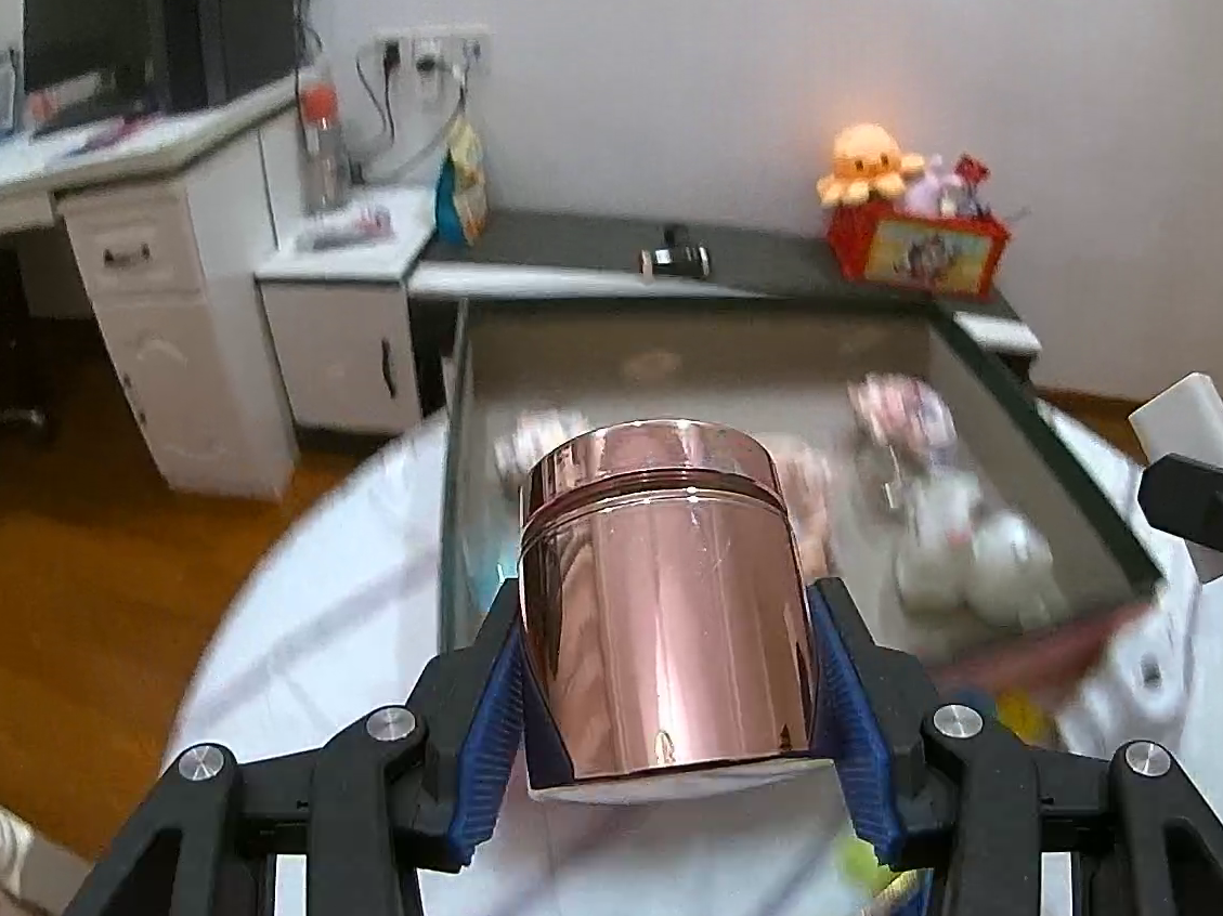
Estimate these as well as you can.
If arms enter from the left and right edges of the photo and the nearer arm always does the grasp, should the left arm take the orange plush? Return JSON.
=> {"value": "no"}
If this photo were printed on thin paper and viewed through the back against a light, would the orange plush appear to the left or right of the rose-gold canister? Return JSON.
=> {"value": "left"}
If the orange plush rested centered on top of the rose-gold canister, would it hide the rose-gold canister from a camera looking straight down? Return JSON.
=> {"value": "yes"}
Is it a mistake to think the rose-gold canister is larger in real life than the orange plush? Return JSON.
=> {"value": "yes"}
Suppose a laser rangefinder on the camera measures both. Which reflection returns sooner, the orange plush or the rose-gold canister? Return JSON.
=> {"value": "the rose-gold canister"}
If the two objects were actually the same size, which would look bigger in the image, the orange plush or the rose-gold canister? Return JSON.
=> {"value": "the rose-gold canister"}
